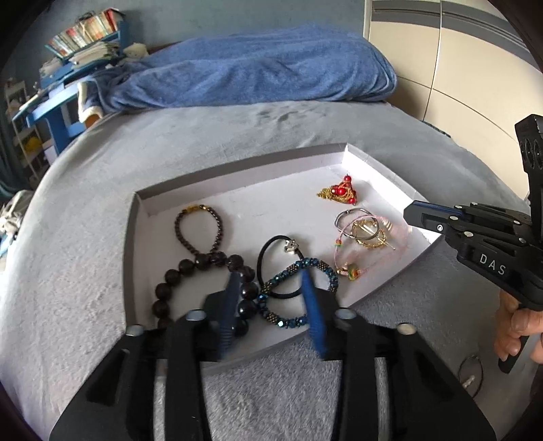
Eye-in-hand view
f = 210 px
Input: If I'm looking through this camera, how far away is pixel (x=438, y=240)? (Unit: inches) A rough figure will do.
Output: roughly 7 inches
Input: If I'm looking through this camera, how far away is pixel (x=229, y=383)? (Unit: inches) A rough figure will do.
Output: roughly 4 inches
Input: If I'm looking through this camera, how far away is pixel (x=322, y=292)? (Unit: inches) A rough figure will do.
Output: roughly 4 inches
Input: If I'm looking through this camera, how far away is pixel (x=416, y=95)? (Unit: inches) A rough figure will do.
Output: roughly 39 inches
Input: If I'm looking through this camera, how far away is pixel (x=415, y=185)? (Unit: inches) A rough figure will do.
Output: roughly 11 inches
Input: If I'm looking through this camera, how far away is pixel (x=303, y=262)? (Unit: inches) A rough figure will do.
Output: roughly 7 inches
